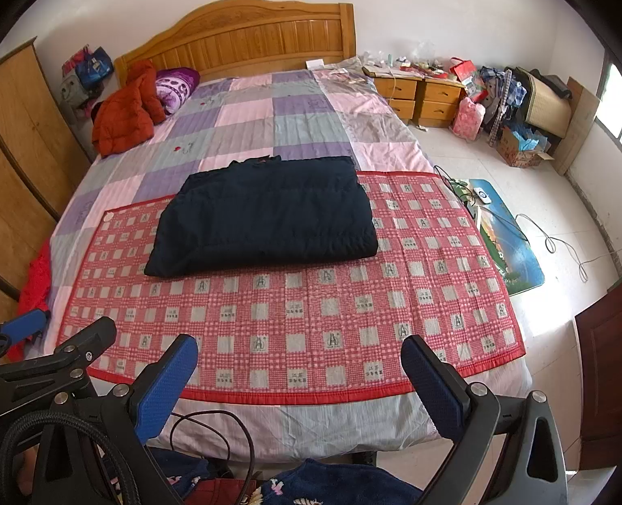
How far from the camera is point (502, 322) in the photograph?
1.657 ft

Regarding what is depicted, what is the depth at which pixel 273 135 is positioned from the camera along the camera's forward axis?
1027mm

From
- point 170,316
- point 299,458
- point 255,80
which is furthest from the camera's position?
point 255,80

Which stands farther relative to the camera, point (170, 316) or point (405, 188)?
point (405, 188)

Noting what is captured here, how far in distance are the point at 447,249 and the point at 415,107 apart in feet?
5.97

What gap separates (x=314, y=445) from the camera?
39.3cm

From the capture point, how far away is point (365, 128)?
41.20 inches

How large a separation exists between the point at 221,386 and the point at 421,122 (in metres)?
2.40

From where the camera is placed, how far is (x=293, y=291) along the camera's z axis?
0.60m

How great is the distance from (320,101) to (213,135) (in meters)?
0.62

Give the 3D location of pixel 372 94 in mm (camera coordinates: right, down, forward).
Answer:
(390, -1002, 1319)

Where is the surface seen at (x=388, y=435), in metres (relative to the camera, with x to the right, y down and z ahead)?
(0.163, 0.373, 0.392)

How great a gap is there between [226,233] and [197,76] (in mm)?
1802

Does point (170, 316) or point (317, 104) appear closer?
point (170, 316)

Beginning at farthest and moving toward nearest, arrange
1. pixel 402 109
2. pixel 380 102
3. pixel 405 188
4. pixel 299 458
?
pixel 402 109
pixel 380 102
pixel 405 188
pixel 299 458

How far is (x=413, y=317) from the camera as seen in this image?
537mm

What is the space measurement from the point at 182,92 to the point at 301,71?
0.93m

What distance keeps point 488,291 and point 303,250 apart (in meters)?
0.53

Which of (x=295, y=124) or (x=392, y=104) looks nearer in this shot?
(x=295, y=124)

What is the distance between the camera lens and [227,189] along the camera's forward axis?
0.69m

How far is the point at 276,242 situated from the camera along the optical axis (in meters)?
0.61

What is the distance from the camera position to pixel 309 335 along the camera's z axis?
53.3cm

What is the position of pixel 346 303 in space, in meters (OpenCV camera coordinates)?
(0.083, 0.118, 0.573)
